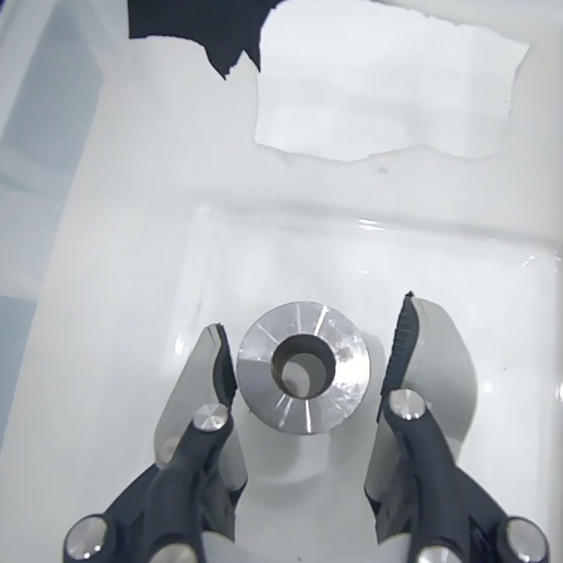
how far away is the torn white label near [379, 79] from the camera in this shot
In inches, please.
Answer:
roughly 3.7 inches
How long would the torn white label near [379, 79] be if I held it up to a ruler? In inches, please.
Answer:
roughly 2.7 inches
